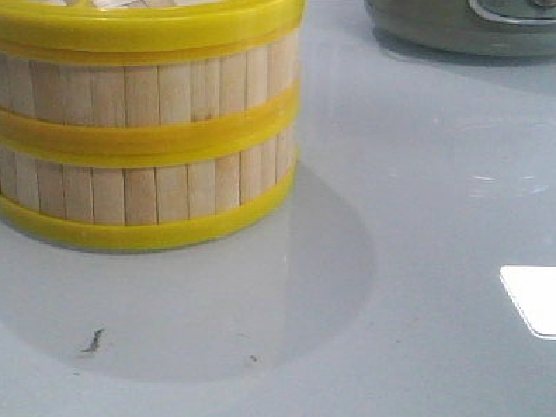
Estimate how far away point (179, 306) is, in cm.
36.2
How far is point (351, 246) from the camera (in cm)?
41.1
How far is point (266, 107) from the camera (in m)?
0.404
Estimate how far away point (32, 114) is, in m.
0.383
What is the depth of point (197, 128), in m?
0.380
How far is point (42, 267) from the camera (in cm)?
39.3
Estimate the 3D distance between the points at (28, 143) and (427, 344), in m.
0.234
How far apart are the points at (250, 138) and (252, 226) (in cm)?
6.0
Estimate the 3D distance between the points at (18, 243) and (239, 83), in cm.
16.3
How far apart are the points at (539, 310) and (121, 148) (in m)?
0.234
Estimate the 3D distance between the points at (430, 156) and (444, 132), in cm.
4.7
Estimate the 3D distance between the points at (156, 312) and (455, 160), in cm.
27.3
